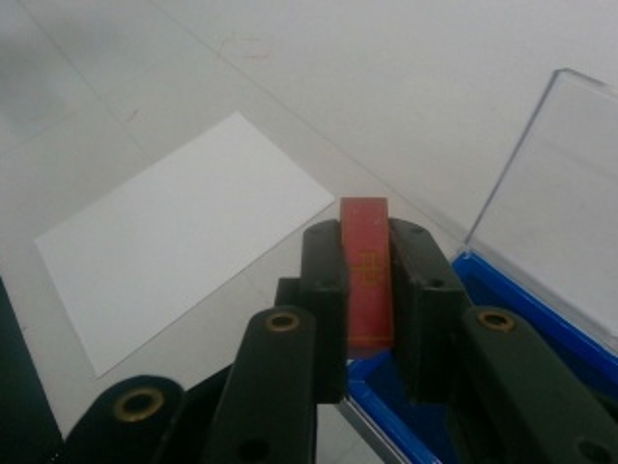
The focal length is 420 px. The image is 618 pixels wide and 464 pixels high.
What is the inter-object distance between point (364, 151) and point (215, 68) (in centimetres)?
14.6

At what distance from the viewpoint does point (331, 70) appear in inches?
11.68

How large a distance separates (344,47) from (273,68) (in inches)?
2.18

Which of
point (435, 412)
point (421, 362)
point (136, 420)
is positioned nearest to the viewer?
point (136, 420)

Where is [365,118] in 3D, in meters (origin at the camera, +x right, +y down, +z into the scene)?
(0.036, -0.072, 0.264)

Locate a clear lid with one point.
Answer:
[613,223]

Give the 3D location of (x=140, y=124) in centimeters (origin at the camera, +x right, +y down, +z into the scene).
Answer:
(-11.8, -7.5, 29.8)

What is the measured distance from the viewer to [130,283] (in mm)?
227

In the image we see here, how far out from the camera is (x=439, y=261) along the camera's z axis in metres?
0.09

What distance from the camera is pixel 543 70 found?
0.863 feet

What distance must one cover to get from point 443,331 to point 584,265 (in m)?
0.15

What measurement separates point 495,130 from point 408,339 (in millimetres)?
202

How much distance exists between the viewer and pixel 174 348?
0.666 feet

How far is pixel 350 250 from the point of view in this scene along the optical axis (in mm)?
97

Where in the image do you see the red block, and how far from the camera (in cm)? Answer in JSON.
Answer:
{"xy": [365, 269], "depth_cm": 9.5}

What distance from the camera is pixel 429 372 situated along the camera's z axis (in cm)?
7.6

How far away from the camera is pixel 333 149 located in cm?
25.5

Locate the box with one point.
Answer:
(535, 319)

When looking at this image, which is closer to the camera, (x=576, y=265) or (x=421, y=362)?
(x=421, y=362)

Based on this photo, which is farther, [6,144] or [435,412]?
[6,144]
